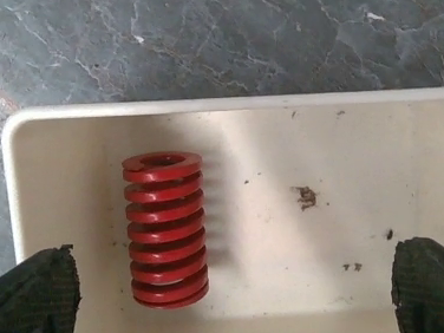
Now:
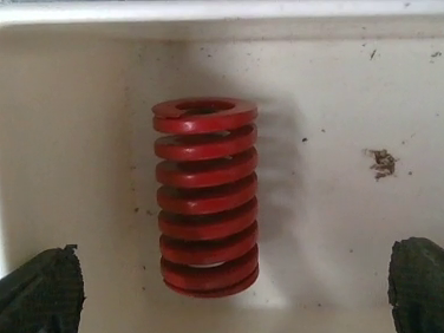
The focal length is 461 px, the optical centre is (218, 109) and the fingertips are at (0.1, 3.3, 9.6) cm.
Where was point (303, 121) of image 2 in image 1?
[243, 167]
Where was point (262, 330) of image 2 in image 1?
out of view
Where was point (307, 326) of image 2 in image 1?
[253, 330]
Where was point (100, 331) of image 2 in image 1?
out of view
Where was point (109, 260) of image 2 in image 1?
[92, 284]
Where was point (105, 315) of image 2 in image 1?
[89, 328]
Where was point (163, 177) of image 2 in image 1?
[132, 216]
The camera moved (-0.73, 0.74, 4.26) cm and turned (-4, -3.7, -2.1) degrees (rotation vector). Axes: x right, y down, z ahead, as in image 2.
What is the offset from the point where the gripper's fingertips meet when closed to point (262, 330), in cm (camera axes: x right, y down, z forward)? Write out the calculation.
Same point in image 1: out of view, so can't triangulate
Depth by eye: about 15.1 cm
Right of the camera = (x - centre x) * depth / focal length = (262 - 218) * 15.1 / 461 = 1.4 cm
Down from the camera = (y - centre y) * depth / focal length = (330 - 109) * 15.1 / 461 = 7.2 cm
From the fingertips = (right, down, depth) - fingertips = (1.4, 7.2, 15.1) - (0.1, 3.3, 9.6) = (1.3, 3.9, 5.5) cm
Between the fingers? no
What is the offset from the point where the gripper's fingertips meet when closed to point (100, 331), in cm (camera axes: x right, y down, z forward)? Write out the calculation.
Same point in image 1: out of view, so can't triangulate
Depth by eye: about 12.7 cm
Right of the camera = (x - centre x) * depth / focal length = (100 - 218) * 12.7 / 461 = -3.3 cm
Down from the camera = (y - centre y) * depth / focal length = (331 - 109) * 12.7 / 461 = 6.1 cm
From the fingertips = (right, down, depth) - fingertips = (-3.3, 6.1, 12.7) - (0.1, 3.3, 9.6) = (-3.4, 2.8, 3.1) cm
Between the fingers? no
